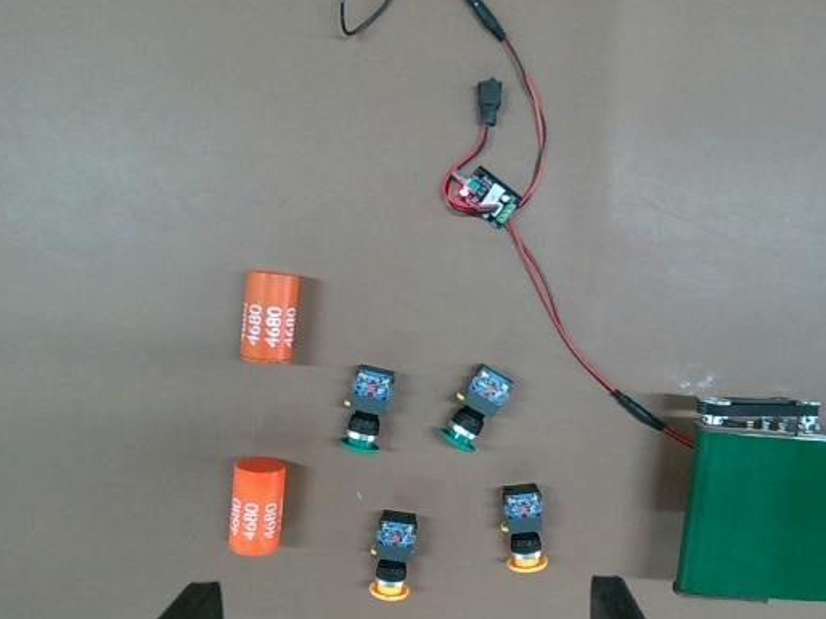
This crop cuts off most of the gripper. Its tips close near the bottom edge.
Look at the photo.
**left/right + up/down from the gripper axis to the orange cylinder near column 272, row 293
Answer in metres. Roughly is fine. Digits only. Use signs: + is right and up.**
[-0.14, 0.08]

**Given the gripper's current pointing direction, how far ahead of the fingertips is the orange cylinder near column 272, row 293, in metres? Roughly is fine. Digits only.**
0.38

